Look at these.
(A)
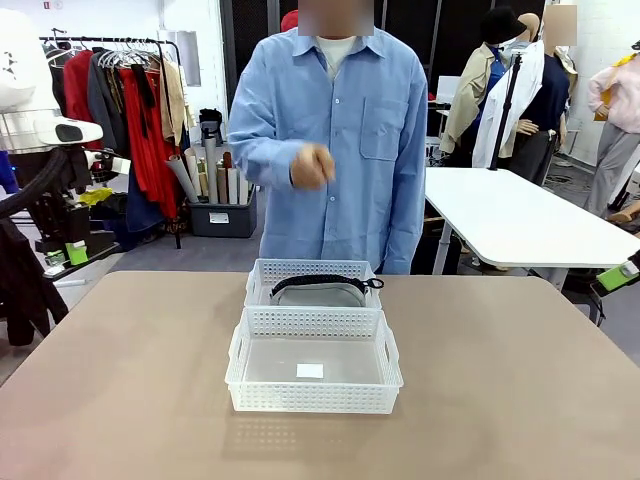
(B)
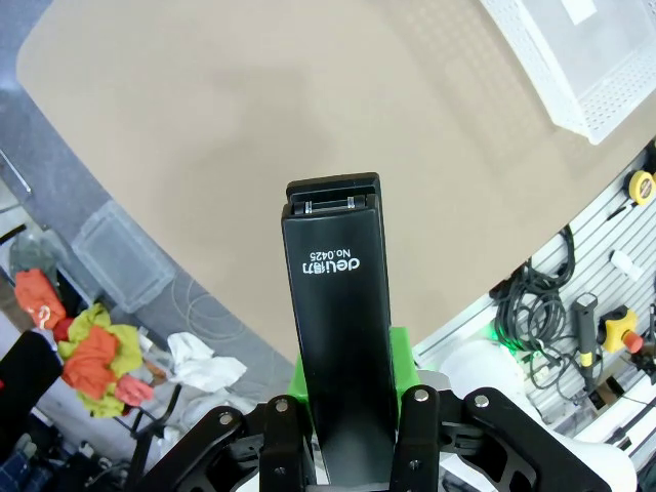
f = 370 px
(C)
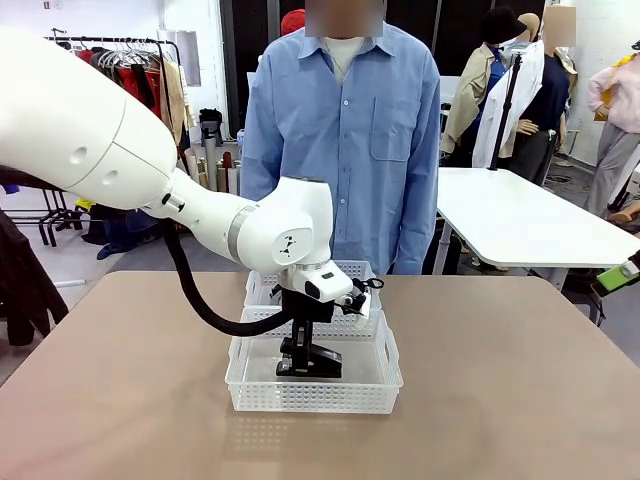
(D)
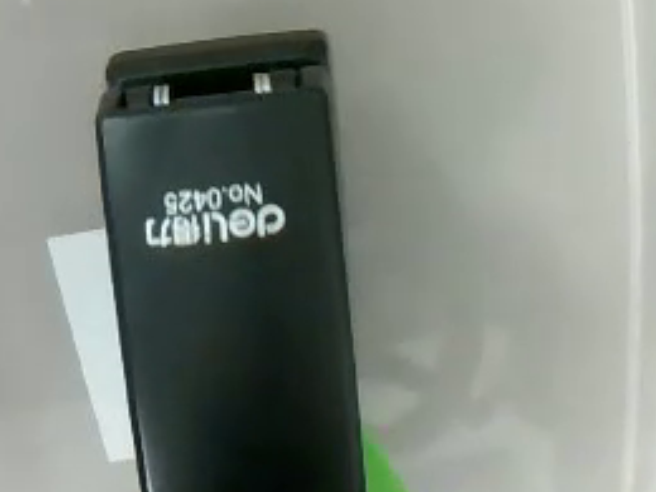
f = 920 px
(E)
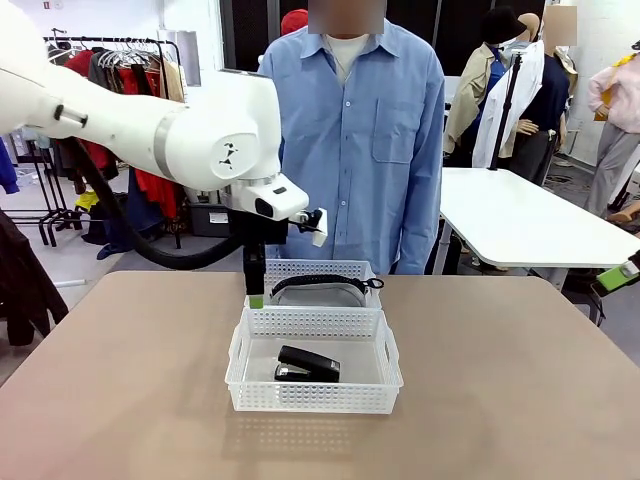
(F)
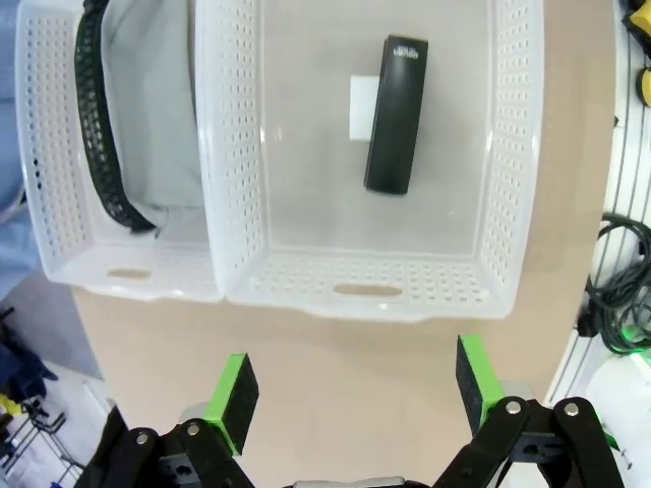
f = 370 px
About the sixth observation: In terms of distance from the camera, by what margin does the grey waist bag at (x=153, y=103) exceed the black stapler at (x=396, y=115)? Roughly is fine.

approx. 3 cm

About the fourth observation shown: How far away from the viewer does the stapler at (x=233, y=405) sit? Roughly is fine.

approx. 10 cm

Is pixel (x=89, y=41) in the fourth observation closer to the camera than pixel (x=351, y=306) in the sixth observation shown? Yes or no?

yes

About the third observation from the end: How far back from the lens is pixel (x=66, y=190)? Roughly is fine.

approx. 15 cm

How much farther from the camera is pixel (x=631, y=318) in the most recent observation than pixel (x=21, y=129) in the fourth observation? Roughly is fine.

28 cm

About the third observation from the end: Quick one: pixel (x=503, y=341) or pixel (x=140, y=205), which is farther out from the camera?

pixel (x=503, y=341)

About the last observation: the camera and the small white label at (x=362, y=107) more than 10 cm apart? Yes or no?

yes

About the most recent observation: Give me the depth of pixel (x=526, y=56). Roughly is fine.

approx. 19 cm

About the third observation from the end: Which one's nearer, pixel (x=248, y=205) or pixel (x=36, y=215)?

pixel (x=248, y=205)

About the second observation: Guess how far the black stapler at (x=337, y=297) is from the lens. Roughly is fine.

approx. 10 cm

